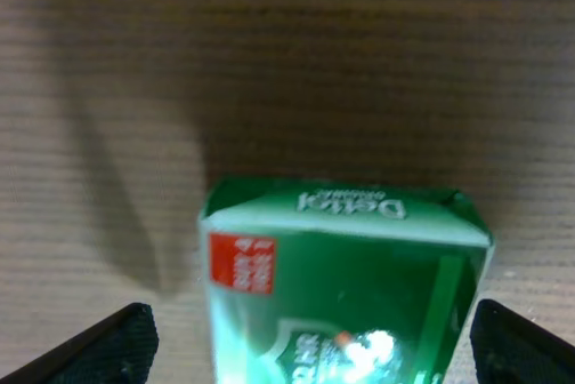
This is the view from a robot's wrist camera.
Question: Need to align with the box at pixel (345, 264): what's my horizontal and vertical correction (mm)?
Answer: right by 8 and up by 31

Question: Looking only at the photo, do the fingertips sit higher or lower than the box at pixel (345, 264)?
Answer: lower

